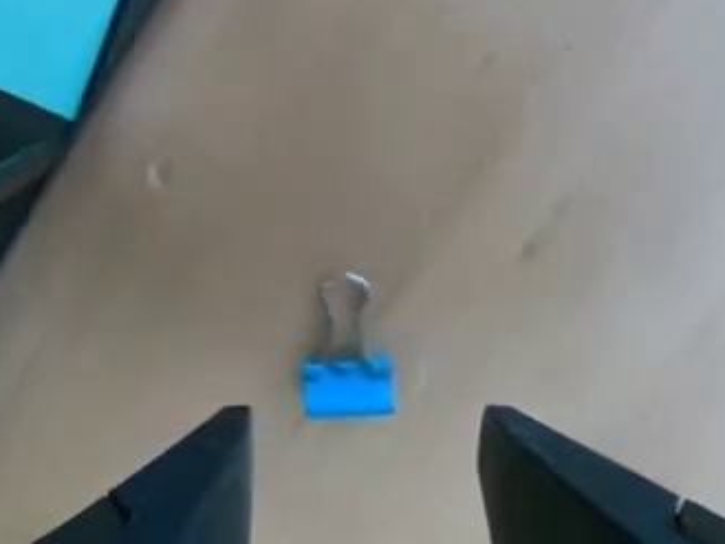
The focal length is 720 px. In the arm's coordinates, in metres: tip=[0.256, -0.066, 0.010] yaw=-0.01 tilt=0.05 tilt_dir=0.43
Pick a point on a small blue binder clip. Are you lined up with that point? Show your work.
Small blue binder clip: at (347, 382)
Going straight down, the gripper lands at: (333, 384)
Offset right in the image ≈ 0.003 m
Offset up in the image ≈ 0.000 m
Image right, in the arm's axes = (cos(yaw), sin(yaw)) = (cos(-0.01), sin(-0.01)) = (1.000, -0.010)
Image up, in the arm's axes = (-sin(yaw), cos(yaw)) = (0.010, 1.000)
Move = offset right × image right + offset up × image up = 0.003 × (1.000, -0.010) + 0.000 × (0.010, 1.000) = (0.003, 0.000) m
Target = tip + move = (0.256, -0.066) + (0.003, 0.000) = (0.259, -0.066) m
Distance to move = √(0.003² + 0.000²) = 0.003 m
Lined up (within 0.02 m)? 0.003 < 0.02, so yes
